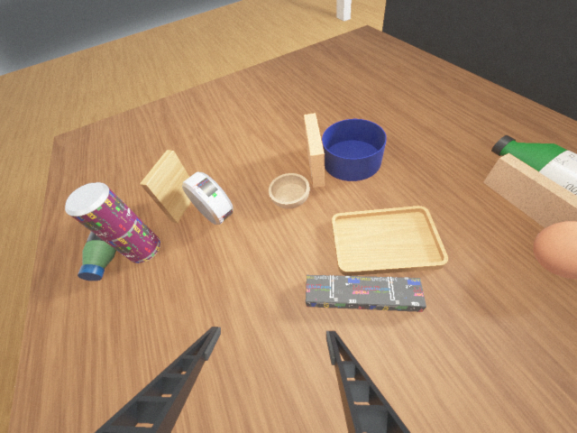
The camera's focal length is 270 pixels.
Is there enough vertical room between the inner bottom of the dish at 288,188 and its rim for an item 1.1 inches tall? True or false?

False.

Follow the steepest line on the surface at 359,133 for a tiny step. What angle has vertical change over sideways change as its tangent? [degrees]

~89 degrees.

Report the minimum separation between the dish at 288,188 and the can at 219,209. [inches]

~2.5 inches.

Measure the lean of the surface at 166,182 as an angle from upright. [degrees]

~0 degrees.

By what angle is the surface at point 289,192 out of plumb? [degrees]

~90 degrees.

